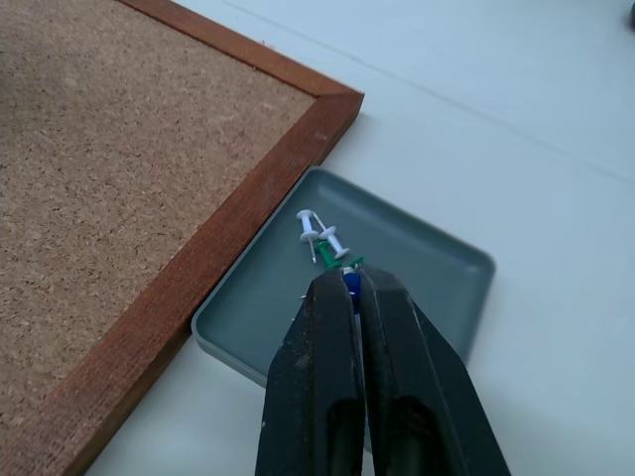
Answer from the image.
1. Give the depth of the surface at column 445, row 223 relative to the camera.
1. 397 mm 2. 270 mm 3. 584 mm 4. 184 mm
4
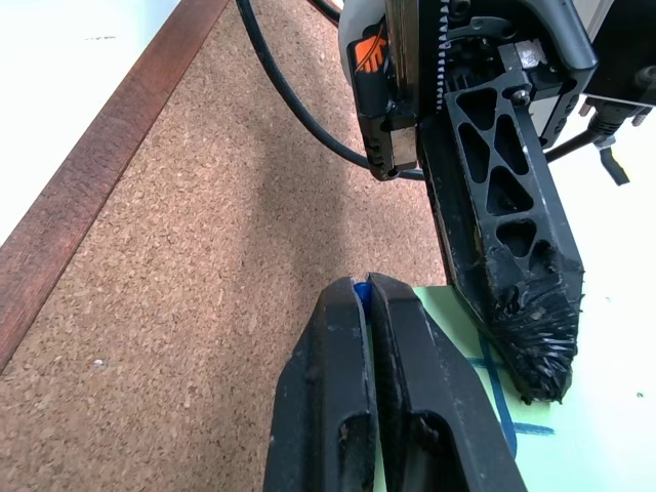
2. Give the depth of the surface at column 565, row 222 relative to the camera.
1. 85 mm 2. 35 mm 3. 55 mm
1
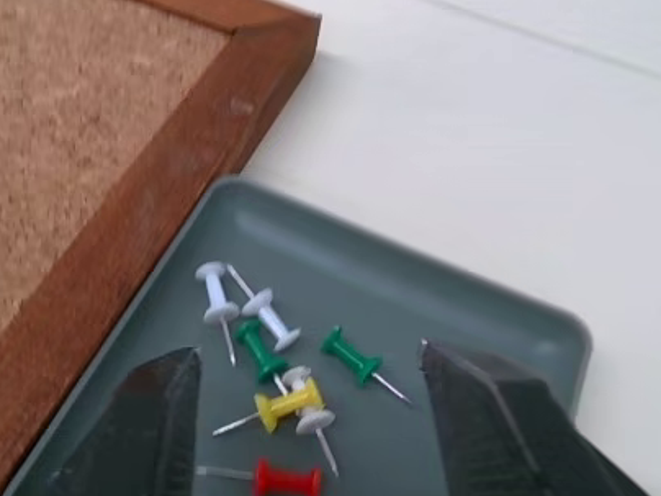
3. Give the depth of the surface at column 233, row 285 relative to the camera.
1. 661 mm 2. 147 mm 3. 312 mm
2
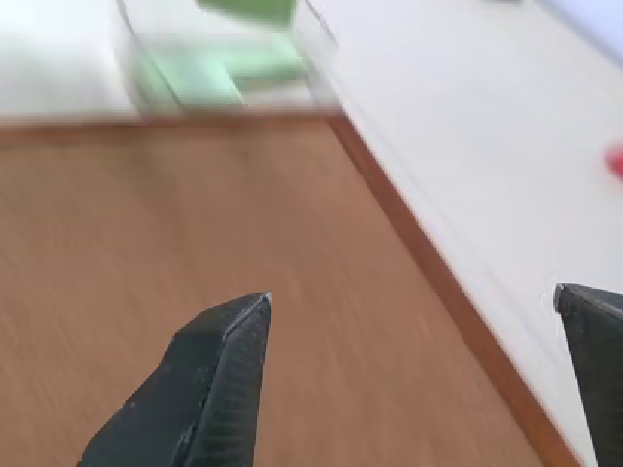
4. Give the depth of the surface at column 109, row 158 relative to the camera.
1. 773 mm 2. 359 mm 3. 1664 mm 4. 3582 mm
2
